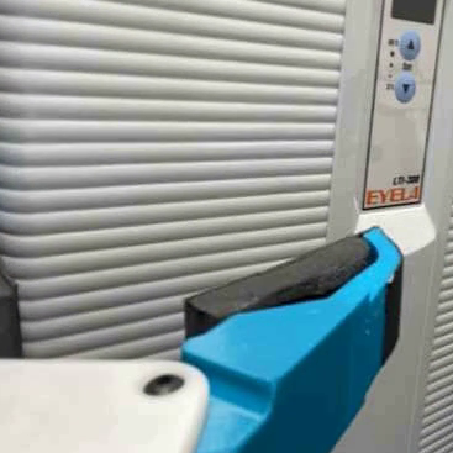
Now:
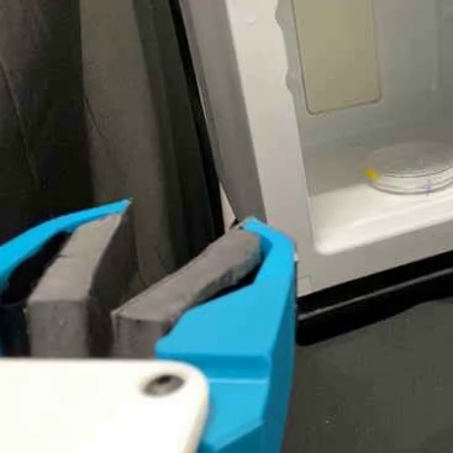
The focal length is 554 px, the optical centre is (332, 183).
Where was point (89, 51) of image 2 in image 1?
out of view
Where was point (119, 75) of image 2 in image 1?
out of view
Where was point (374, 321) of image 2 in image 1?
out of view
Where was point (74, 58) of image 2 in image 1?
out of view
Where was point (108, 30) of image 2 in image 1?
out of view
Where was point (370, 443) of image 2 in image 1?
out of view
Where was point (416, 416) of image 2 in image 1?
out of view
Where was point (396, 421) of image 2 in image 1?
out of view
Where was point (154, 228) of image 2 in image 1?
out of view
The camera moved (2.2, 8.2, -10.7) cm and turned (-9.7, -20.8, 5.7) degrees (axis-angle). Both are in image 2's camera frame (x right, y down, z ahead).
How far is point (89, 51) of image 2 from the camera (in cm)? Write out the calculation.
In image 1: out of view, so can't triangulate
Estimated depth: about 60.2 cm
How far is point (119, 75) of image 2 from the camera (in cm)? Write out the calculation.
In image 1: out of view, so can't triangulate
Estimated depth: about 61.4 cm
